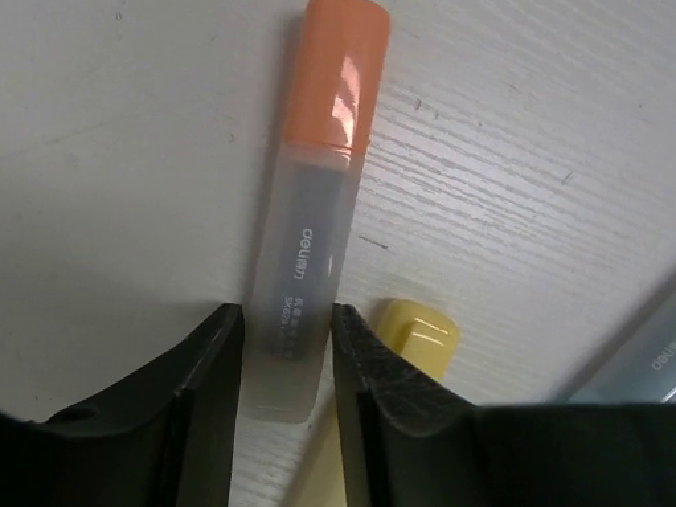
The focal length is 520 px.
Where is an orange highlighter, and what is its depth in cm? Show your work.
Pixel: (316, 171)
Edge pixels: (268, 199), (352, 216)
Size in pixels = √((352 - 268)² + (216 - 199)²) = 86 px
Actual size ≈ 2.4 cm
Distance from the camera = focal length · actual size / size in pixels = 520 · 2.4 / 86 = 14.5 cm
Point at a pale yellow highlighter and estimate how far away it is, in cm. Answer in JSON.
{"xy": [416, 336], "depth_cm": 14.6}
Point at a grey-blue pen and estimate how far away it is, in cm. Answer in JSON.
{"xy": [660, 356], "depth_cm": 16.0}
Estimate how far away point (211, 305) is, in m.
0.151
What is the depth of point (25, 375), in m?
0.145
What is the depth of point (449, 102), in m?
0.157
